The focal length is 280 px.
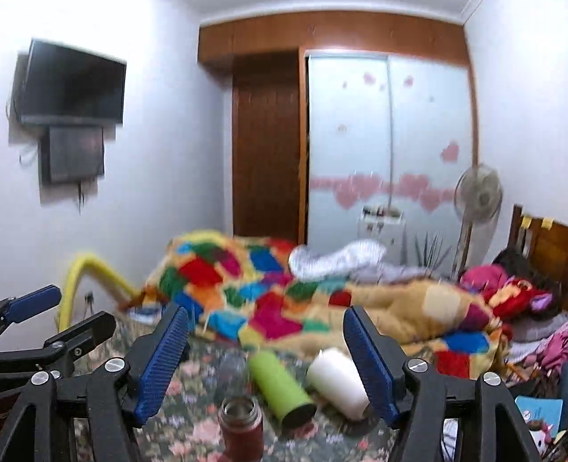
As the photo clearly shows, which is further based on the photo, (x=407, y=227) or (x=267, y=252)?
(x=407, y=227)

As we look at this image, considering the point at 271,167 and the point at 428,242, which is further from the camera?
the point at 271,167

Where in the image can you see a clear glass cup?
(232, 369)

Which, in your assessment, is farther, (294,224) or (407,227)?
(294,224)

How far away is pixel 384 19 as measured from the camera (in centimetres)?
182.1

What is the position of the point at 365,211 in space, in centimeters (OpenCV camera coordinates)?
(65.0, -15.9, 214.1)

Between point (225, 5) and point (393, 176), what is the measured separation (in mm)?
2226

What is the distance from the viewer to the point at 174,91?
2.03m

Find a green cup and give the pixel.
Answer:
(280,387)

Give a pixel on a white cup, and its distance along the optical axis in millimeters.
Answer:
[338,383], 412 millimeters

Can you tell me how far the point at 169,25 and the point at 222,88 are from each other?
3.874 ft

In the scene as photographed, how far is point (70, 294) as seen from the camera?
1.14 m

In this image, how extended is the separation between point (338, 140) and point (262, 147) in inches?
41.72

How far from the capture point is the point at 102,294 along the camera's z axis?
1455 millimetres

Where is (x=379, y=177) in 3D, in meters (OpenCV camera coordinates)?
(0.810, -0.455, 2.221)

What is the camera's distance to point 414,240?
7.300 feet

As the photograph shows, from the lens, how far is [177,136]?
217.0 centimetres

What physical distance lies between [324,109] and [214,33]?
4.556 feet

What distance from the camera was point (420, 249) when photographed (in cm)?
221.8

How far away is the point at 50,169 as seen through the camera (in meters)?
0.96
